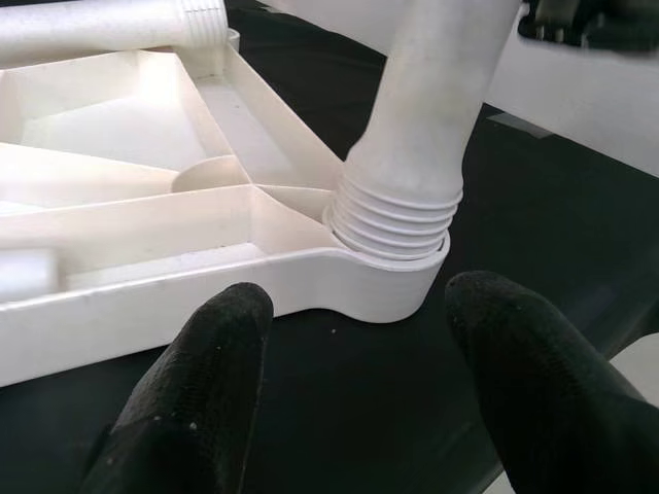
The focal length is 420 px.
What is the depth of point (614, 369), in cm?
6.5
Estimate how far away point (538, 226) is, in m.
0.293
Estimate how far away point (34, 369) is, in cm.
16.0
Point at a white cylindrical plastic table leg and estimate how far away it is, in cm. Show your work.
Pixel: (399, 195)
Edges: (376, 101), (468, 137)
Size in pixels = √((468 - 376)² + (137 - 101)²) = 99 px
Physical size ≈ 3.9 cm
Depth = focal length · physical size / size in pixels = 420 · 3.9 / 99 = 16.5 cm
